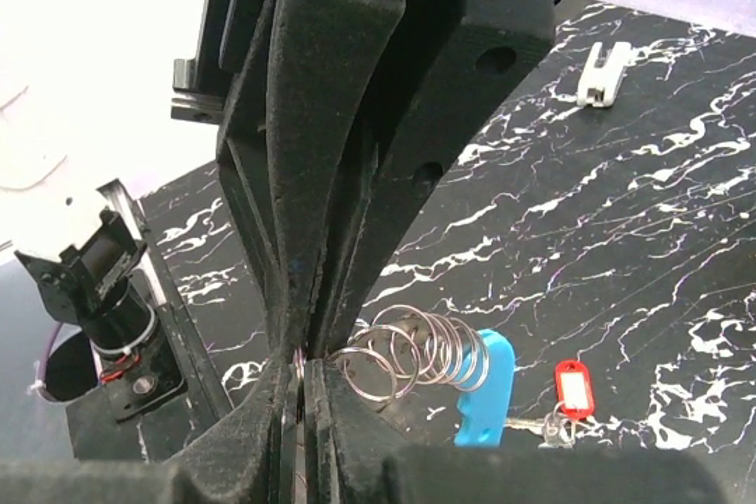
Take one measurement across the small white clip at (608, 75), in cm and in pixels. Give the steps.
Actual size ~ 4.1 cm
Edge pixels: (585, 67), (621, 80)
Size in pixels = sqrt((621 - 585)**2 + (80 - 67)**2) = 38 px
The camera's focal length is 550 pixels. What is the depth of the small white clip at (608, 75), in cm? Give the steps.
Distance from the camera = focal length * actual size / size in pixels = 550 * 4.1 / 38 = 59.3 cm
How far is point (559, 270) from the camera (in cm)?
46.3
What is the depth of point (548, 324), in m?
0.430
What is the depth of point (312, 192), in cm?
13.1
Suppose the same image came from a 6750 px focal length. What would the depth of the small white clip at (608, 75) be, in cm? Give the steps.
Distance from the camera = focal length * actual size / size in pixels = 6750 * 4.1 / 38 = 728.3 cm
